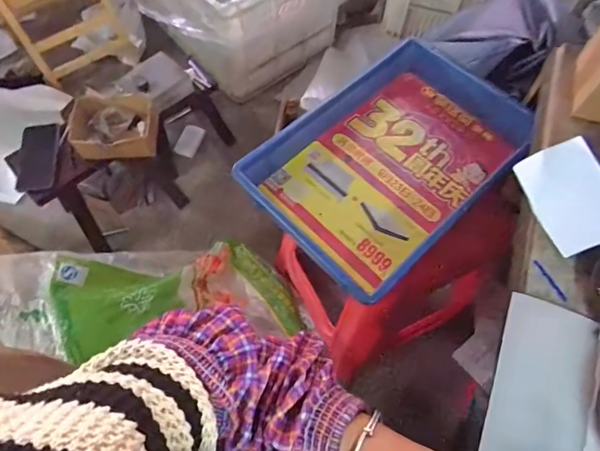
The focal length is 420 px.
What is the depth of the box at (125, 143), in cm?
91.4
